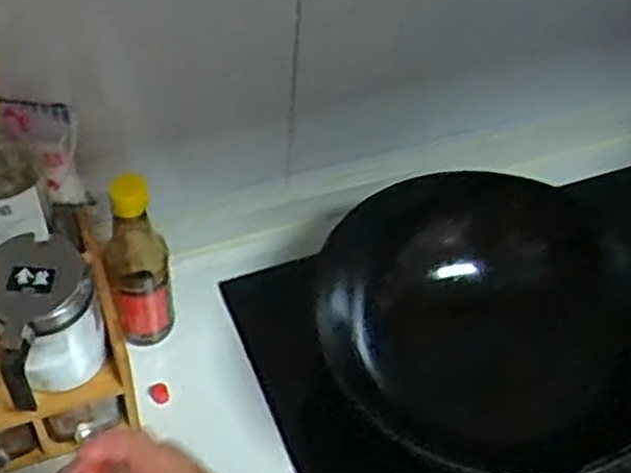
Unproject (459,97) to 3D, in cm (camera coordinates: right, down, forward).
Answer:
(22.3, -21.6, 127.9)

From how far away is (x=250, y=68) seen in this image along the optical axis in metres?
0.857

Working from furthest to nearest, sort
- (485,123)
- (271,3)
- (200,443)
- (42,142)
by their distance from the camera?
(485,123), (271,3), (200,443), (42,142)

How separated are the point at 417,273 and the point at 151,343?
0.840ft

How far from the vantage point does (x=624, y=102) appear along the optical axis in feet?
3.510

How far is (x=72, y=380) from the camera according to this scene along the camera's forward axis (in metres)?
0.626

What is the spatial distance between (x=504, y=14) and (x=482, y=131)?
0.234m

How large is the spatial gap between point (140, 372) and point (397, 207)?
11.03 inches

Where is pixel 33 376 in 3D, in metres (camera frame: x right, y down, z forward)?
(-0.214, 0.107, 0.615)

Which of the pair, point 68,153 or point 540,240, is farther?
point 540,240

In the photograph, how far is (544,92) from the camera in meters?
1.147

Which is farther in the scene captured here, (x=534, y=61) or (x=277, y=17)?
(x=534, y=61)

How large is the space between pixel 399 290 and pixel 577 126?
0.567 meters

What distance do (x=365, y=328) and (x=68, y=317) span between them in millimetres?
227

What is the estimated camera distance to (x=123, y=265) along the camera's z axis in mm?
714

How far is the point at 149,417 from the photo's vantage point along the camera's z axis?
2.332 ft

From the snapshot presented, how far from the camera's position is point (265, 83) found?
85.5cm

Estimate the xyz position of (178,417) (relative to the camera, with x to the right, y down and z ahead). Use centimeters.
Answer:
(-12.0, 15.9, 71.4)

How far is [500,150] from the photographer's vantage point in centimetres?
130.1

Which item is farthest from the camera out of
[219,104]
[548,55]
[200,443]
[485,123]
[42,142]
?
[485,123]

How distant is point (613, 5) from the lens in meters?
0.952

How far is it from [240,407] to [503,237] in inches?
10.86
